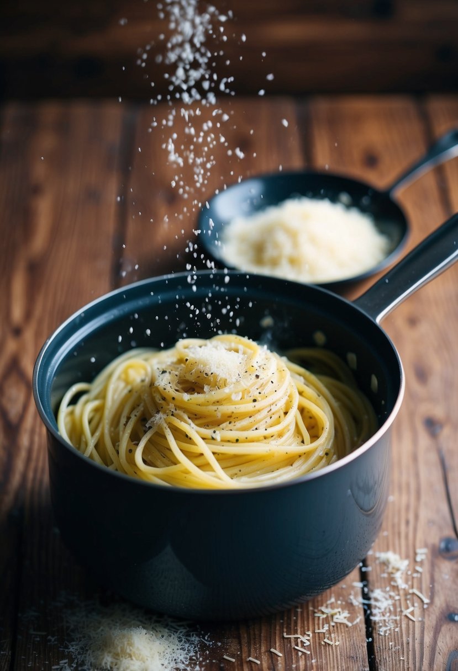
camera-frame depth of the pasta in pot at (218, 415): 23 in
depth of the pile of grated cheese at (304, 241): 30 in
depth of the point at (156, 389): 23 in
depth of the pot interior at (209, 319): 25 in
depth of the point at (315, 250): 30 in
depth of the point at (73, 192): 35 in
